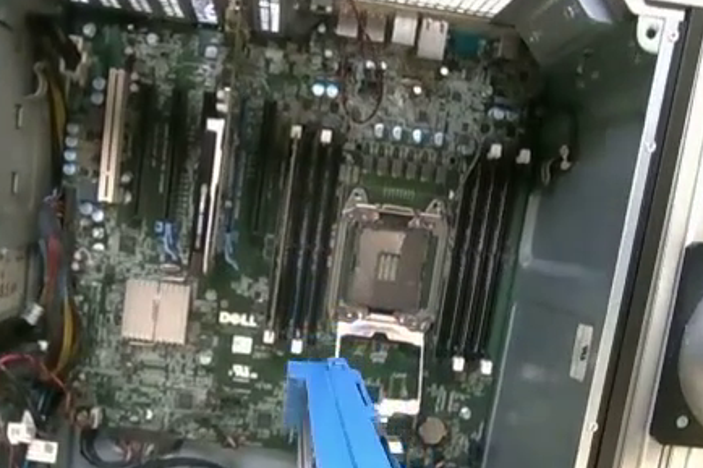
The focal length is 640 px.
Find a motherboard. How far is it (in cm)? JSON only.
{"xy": [313, 198], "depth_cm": 44.7}
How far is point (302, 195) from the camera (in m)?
0.446
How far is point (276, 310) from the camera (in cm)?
45.8
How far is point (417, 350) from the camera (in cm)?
47.0
